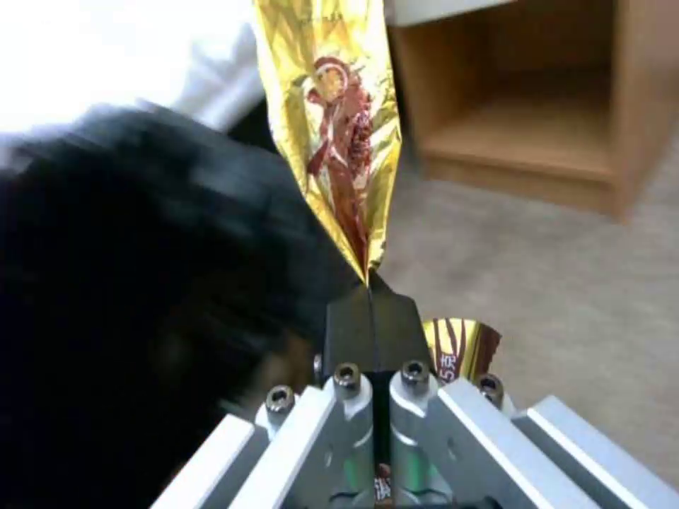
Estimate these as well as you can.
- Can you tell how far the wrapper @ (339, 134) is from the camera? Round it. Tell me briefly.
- Roughly 13 cm from the viewpoint.
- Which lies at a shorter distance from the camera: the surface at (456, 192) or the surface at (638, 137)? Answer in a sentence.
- The nearer one is the surface at (638, 137).
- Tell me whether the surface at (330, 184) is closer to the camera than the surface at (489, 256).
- yep
